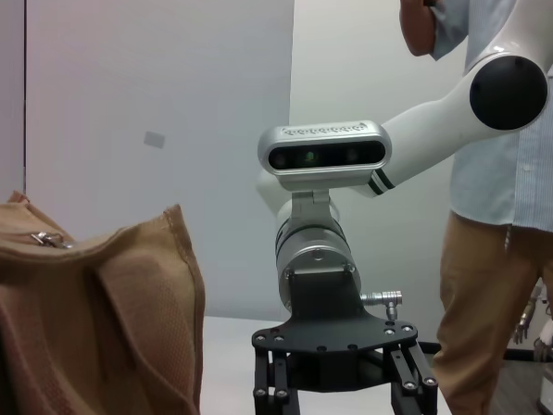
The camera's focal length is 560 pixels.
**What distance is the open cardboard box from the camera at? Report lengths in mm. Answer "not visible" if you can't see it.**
not visible

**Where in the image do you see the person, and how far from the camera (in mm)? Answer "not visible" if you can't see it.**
(x=509, y=214), 935 millimetres

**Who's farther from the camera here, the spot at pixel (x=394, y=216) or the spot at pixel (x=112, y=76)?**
The spot at pixel (x=394, y=216)

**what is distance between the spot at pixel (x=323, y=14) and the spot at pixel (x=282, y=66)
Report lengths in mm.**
1190 millimetres

